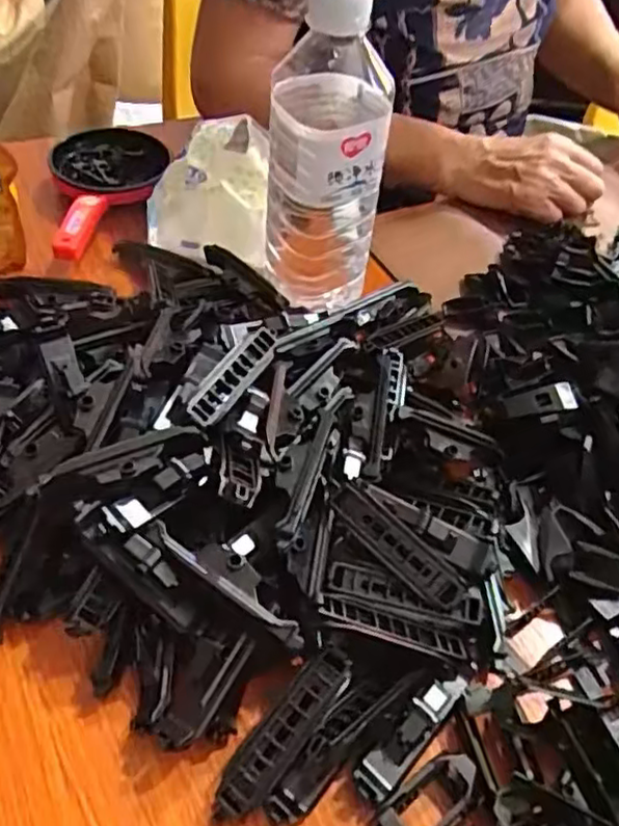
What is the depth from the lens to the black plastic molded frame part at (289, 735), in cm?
28.8
